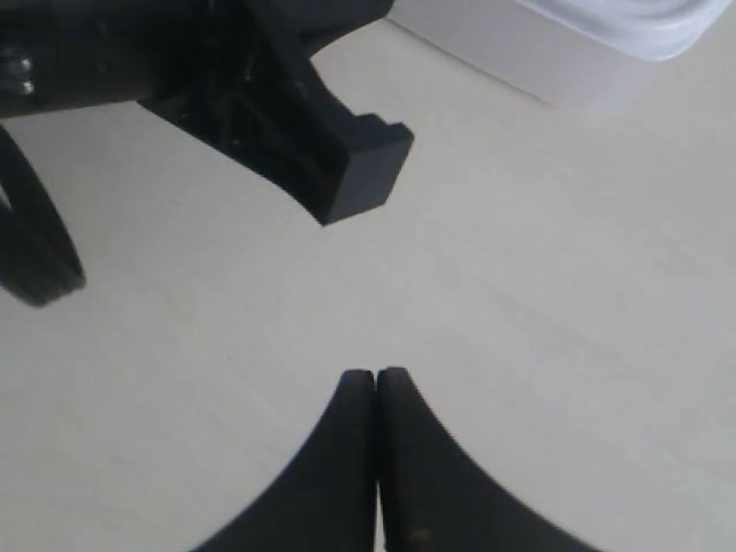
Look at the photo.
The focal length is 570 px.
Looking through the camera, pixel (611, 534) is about 20 cm away.
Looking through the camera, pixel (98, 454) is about 22 cm away.
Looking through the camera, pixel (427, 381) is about 21 cm away.
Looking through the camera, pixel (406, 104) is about 24 cm away.
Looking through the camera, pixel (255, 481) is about 21 cm away.
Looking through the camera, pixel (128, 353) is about 23 cm away.
